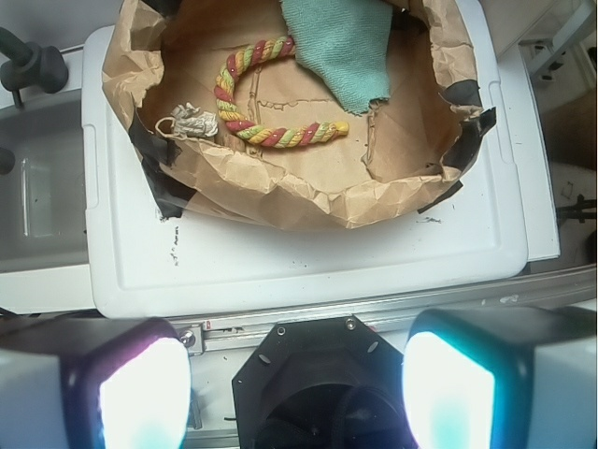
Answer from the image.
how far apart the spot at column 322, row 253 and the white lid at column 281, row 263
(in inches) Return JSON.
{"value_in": 1.0}
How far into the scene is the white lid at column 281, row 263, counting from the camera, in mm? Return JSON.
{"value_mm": 194}
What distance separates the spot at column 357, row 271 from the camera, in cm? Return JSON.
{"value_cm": 19.1}
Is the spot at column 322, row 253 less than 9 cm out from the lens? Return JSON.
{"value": false}
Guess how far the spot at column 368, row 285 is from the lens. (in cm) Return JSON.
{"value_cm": 19.1}
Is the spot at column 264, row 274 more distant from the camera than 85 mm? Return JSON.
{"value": true}
